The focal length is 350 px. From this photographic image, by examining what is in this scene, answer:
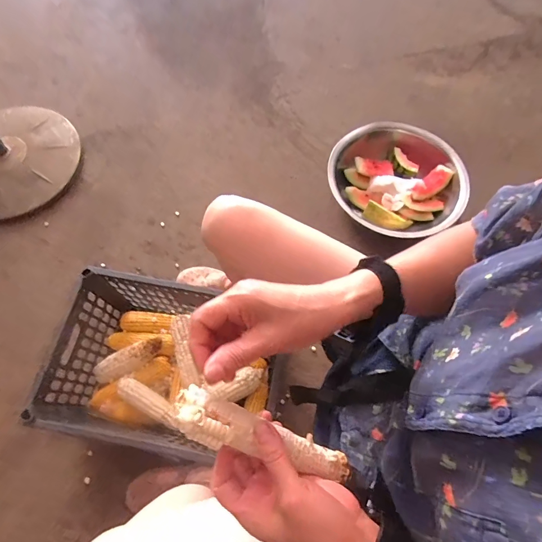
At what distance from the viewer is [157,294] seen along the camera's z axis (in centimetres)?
78.5

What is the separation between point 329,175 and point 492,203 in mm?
697

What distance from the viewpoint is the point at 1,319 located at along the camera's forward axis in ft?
3.04

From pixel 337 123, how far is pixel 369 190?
1.056 ft

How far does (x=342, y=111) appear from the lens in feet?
3.96

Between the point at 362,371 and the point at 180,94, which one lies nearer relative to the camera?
the point at 362,371

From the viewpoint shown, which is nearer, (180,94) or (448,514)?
(448,514)

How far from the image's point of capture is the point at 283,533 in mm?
275

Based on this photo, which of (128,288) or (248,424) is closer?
(248,424)

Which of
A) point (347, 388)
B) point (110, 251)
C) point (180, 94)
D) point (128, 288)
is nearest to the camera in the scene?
point (347, 388)

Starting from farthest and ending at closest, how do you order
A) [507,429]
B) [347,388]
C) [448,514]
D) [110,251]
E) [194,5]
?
[194,5] > [110,251] > [347,388] > [448,514] > [507,429]

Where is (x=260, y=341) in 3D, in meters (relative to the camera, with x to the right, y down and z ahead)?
(-0.008, 0.056, 0.282)

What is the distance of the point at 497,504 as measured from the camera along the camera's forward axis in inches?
8.81

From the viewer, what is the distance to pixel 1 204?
1.03 m

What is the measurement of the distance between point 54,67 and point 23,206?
66.7 cm

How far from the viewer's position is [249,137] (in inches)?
44.24

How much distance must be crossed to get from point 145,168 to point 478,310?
1.08 m

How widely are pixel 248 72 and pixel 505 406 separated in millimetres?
1316

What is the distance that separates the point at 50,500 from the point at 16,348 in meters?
0.38

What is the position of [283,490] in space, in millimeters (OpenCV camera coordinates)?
(9, 168, 272)

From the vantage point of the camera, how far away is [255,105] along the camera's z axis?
3.807 ft

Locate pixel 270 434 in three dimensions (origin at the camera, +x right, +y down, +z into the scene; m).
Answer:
(0.000, 0.137, 0.297)

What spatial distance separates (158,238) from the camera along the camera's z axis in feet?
3.34
